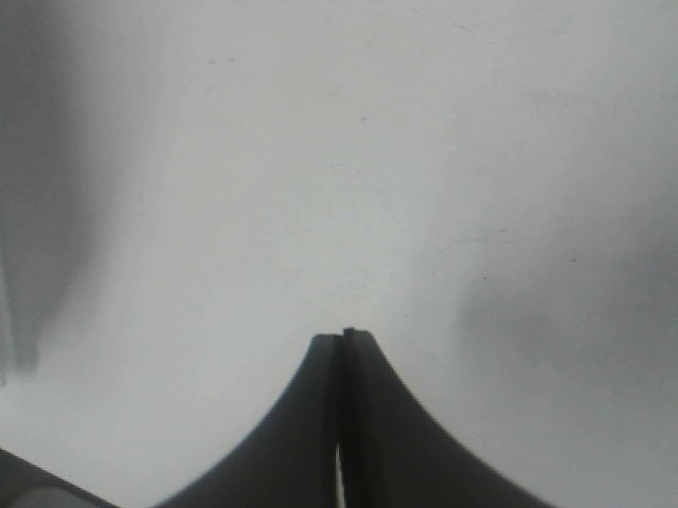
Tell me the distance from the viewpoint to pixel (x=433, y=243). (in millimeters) 217 mm
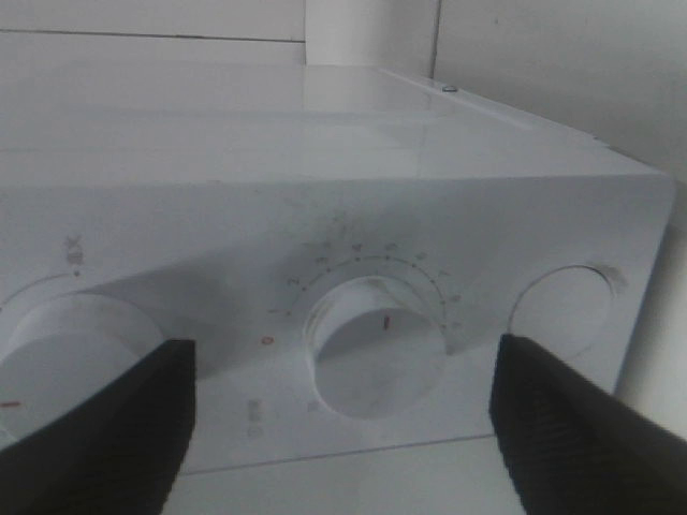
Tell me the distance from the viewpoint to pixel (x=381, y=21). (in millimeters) 501 mm
